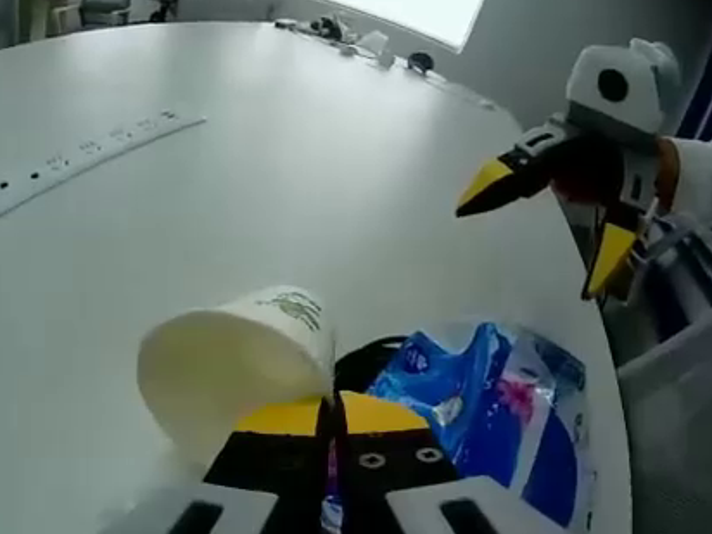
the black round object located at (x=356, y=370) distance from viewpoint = 0.211 m
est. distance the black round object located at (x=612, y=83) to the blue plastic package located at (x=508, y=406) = 0.215 m
